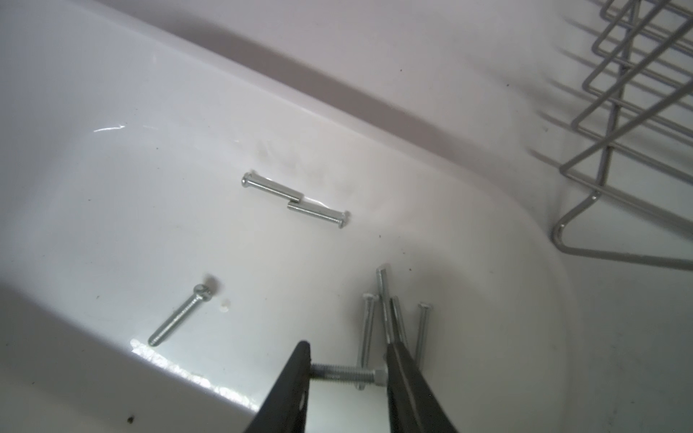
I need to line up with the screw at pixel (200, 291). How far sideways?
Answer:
left 7.6 centimeters
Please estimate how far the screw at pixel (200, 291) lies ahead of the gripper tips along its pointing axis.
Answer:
3.2 centimeters
